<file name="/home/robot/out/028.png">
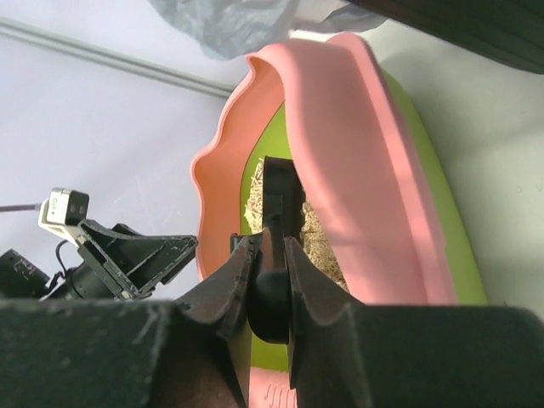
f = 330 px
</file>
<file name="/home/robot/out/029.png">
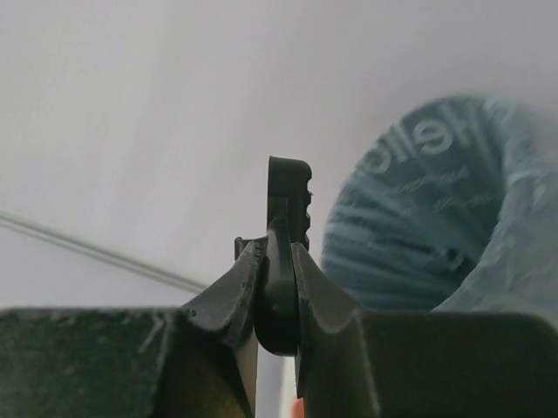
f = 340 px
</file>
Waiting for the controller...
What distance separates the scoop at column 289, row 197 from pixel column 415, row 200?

26.1 cm

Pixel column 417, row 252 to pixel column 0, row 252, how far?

92.2 cm

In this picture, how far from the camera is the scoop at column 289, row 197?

20.1 cm

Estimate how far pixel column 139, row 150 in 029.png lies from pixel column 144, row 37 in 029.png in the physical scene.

21.9 cm

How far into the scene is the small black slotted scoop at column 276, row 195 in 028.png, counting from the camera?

20.0 cm

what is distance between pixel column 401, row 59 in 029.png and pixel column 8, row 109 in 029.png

67.8 cm

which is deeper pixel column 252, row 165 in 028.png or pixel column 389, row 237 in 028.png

pixel column 252, row 165 in 028.png

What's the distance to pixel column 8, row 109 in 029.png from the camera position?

61.1 cm

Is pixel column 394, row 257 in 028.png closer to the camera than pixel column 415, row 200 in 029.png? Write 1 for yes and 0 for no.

1

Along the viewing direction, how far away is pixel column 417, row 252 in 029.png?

42.1 cm

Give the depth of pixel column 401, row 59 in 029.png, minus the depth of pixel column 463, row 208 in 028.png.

21.5 cm

